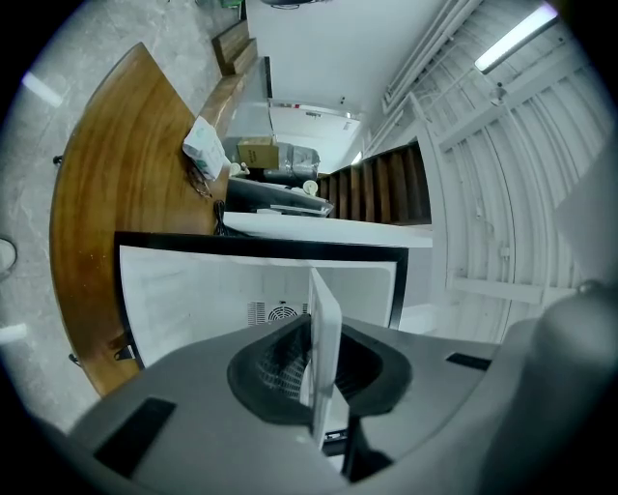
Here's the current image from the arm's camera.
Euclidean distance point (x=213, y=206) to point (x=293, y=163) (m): 1.9
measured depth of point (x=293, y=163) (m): 2.1
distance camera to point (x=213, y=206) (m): 0.5
